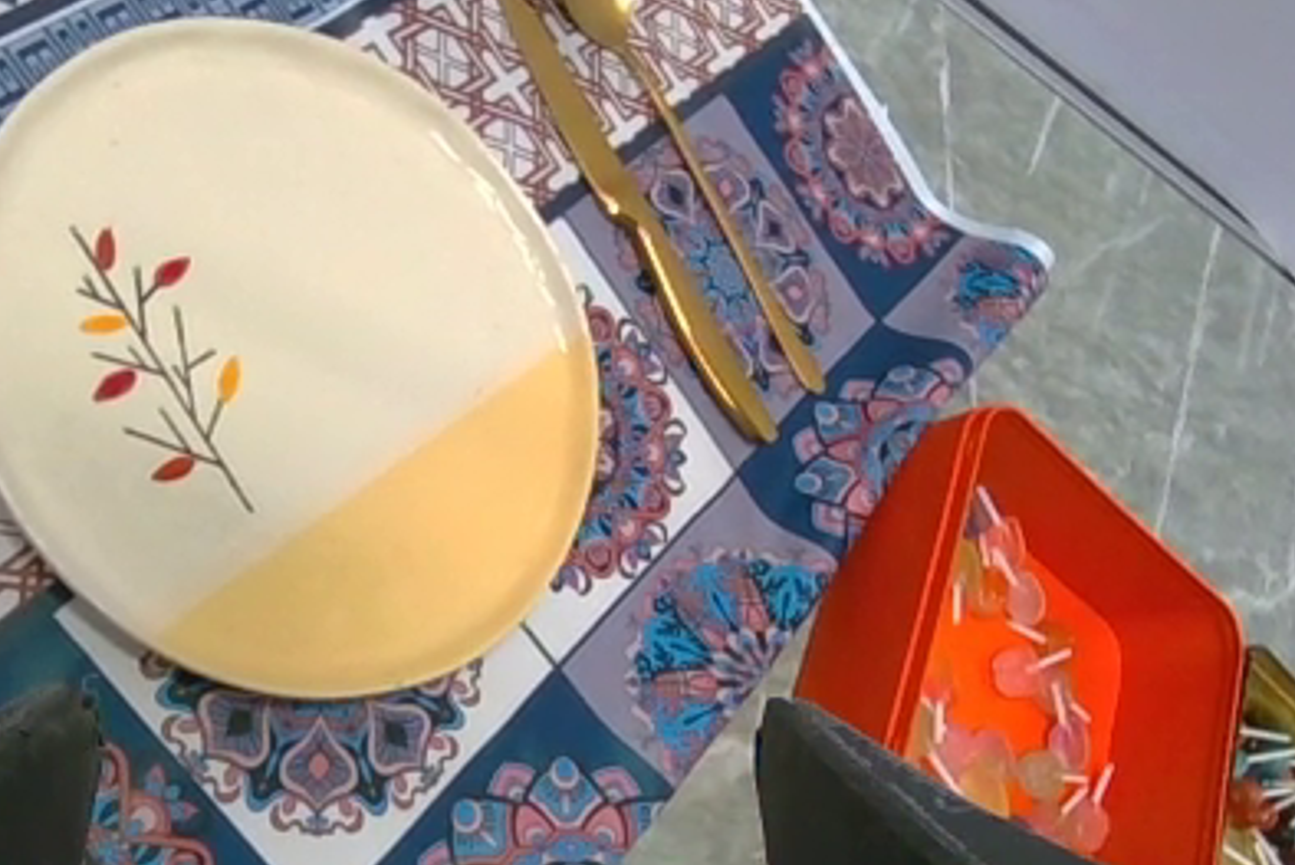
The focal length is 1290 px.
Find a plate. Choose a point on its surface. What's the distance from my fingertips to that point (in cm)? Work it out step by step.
Where the fingertips would meet: pixel (424, 727), depth ≈ 14.9 cm
Plate: pixel (271, 353), depth ≈ 38.1 cm
Forward = object depth − fingertip depth = 38.1 − 14.9 = 23.2 cm
Right of the fingertips ≈ -5.4 cm
Down from the fingertips ≈ -8.3 cm
Total distance = √(forward² + right² + down²) = √(23.2² + (-5.4)² + (-8.3)²) = 25.2 cm
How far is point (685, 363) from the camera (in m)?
0.481
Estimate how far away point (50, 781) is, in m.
0.134
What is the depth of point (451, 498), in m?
0.404
